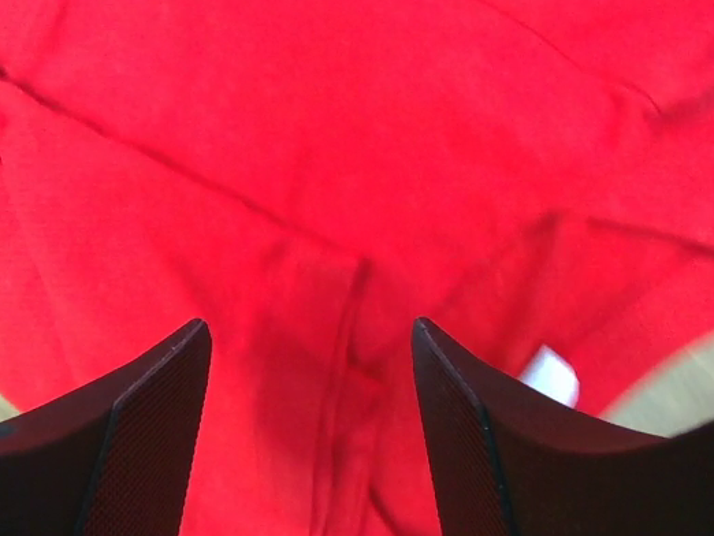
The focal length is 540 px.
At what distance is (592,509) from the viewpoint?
0.05 meters

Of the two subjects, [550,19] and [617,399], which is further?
[617,399]

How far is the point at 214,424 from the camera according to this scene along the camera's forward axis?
19.7 centimetres

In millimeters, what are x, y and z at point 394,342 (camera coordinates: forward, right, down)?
(192, 13, 26)

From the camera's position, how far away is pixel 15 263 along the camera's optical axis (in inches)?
7.74

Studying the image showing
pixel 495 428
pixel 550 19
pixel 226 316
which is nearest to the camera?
pixel 495 428

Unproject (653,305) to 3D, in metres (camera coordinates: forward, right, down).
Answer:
(0.182, 0.098, 0.012)

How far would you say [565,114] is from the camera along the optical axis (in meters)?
0.17

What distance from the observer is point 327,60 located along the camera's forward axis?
178 millimetres

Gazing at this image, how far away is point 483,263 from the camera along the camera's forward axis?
0.602ft

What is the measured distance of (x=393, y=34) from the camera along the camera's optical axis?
0.17 m

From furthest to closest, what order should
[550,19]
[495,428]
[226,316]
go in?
1. [226,316]
2. [550,19]
3. [495,428]

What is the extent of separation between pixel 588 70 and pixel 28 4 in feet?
0.64

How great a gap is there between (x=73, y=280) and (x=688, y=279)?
213 mm

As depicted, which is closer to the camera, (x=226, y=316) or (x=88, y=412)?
(x=88, y=412)

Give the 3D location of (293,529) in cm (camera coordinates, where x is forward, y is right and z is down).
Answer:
(20.0, -2.4, 9.8)

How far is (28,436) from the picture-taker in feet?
0.23

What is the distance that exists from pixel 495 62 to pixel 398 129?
0.04 metres

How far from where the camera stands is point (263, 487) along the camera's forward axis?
199mm

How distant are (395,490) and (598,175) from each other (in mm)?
129

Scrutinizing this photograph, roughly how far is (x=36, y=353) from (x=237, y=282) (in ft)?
0.29

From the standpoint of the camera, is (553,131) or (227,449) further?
(227,449)
